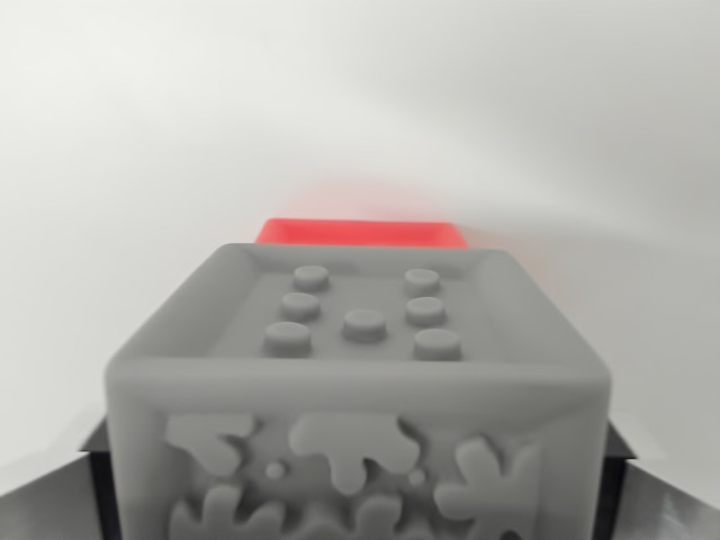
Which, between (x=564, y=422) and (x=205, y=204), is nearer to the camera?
(x=564, y=422)

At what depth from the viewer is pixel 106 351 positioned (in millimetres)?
176

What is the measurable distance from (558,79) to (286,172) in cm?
7.8

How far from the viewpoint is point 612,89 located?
154 mm

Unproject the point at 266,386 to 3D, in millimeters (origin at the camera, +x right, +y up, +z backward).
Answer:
(-12, -13, -66)

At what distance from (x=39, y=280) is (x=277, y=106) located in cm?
8.8

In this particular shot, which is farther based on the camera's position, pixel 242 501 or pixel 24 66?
pixel 24 66

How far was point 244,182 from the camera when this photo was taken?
0.161 metres

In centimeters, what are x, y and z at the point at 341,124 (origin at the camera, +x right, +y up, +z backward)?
(-0.7, 4.1, -15.7)

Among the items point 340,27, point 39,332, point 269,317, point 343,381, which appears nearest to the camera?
point 343,381

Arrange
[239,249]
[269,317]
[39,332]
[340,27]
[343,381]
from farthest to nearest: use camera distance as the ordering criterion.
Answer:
[39,332], [340,27], [239,249], [269,317], [343,381]

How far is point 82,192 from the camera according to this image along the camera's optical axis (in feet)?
0.532

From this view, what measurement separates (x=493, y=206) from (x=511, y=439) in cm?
10.4

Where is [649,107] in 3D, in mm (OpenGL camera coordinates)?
(76, 45, -156)

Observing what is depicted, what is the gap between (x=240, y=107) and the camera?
156 mm

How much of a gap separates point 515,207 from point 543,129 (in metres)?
0.022

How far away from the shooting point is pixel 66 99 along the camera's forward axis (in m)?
0.155

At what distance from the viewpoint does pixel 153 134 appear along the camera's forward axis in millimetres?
158

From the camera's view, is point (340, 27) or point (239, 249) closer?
point (239, 249)

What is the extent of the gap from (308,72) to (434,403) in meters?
0.112

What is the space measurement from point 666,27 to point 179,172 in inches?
5.36

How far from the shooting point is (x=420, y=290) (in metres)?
0.100

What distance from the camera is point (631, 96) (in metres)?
0.155
